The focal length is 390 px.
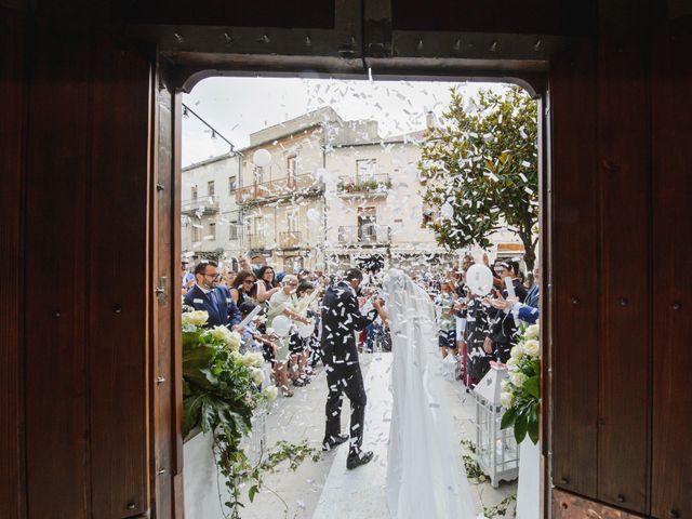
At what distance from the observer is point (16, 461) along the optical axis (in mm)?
1243

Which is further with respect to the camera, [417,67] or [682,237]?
[417,67]

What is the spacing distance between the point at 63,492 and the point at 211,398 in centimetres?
79

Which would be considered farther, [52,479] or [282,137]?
[282,137]

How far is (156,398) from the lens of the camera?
1.40 m

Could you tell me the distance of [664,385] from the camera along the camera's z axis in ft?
4.18

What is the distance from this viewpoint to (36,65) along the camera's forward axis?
127 centimetres

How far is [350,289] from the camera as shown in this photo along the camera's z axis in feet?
12.6

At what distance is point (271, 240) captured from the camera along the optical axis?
5.35 meters

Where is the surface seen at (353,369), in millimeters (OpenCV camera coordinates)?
(67, 1047, 3676)

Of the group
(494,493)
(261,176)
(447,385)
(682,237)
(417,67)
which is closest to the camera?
(682,237)

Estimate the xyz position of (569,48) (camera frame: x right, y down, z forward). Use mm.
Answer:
(807, -764, 1393)

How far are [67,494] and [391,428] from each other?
7.19ft

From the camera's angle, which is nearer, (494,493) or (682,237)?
(682,237)

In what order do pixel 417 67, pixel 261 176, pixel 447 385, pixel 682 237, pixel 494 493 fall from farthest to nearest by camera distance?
1. pixel 447 385
2. pixel 261 176
3. pixel 494 493
4. pixel 417 67
5. pixel 682 237

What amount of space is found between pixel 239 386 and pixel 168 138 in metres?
1.34

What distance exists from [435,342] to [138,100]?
250 cm

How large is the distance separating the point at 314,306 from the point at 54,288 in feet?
16.0

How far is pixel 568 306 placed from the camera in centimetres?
138

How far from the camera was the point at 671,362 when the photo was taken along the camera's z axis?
126 cm

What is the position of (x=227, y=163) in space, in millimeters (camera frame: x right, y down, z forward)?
(-2237, -1808, 7281)

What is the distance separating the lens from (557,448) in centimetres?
142

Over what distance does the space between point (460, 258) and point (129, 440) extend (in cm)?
424
